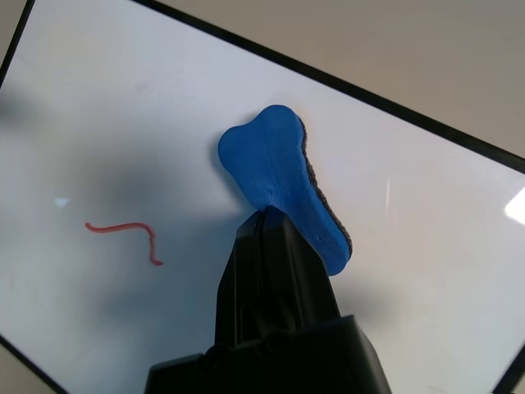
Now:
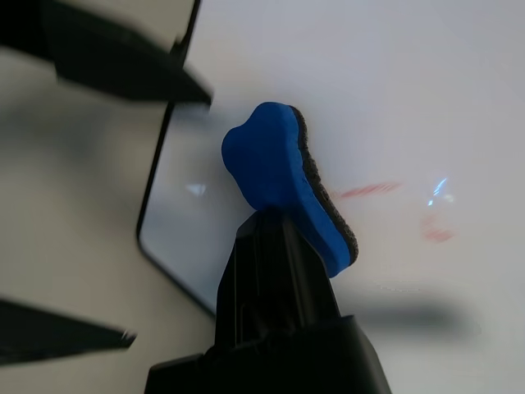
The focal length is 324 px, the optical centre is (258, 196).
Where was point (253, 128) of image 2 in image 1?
moved
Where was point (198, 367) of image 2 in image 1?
on the gripper
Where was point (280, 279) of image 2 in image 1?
on the gripper
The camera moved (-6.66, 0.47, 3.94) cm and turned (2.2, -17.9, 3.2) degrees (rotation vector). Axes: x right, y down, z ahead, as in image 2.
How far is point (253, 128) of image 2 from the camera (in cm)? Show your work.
Same point in image 1: it moved, so can't triangulate
Depth ≈ 13.2 cm
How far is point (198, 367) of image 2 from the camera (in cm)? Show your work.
Same point in image 1: it moves with the camera, so can't triangulate
Depth ≈ 6.8 cm
